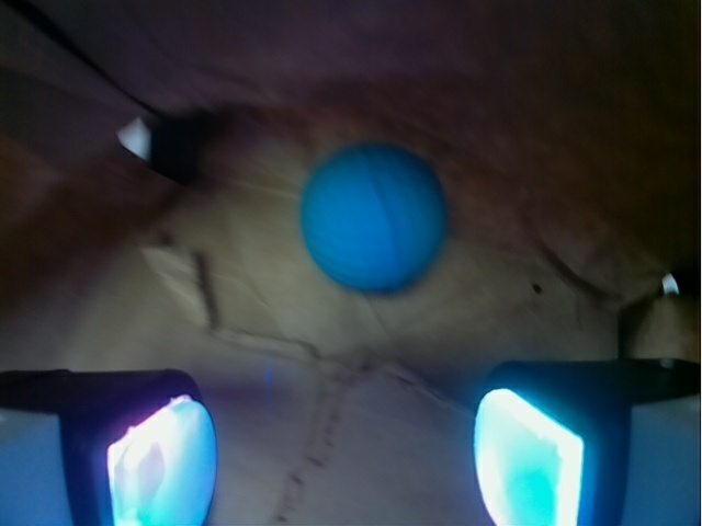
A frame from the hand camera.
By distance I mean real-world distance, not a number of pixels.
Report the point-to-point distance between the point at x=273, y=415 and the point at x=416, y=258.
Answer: 2.3 in
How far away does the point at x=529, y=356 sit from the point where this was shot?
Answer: 4.2 in
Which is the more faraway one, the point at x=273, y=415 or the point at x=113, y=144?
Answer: The point at x=273, y=415
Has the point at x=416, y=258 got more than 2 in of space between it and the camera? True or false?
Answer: True
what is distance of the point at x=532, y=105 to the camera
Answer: 3.4 in
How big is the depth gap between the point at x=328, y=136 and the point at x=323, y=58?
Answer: 1.4 in
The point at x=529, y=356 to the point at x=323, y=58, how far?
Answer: 3.9 in
